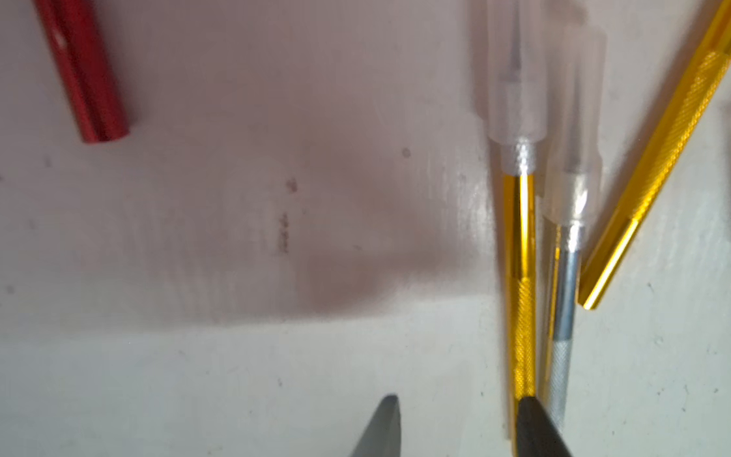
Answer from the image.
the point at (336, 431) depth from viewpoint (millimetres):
136
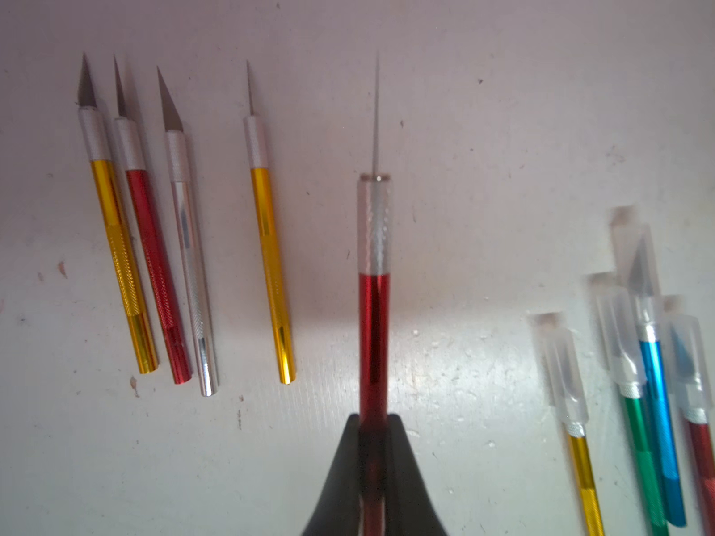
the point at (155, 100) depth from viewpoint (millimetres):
133
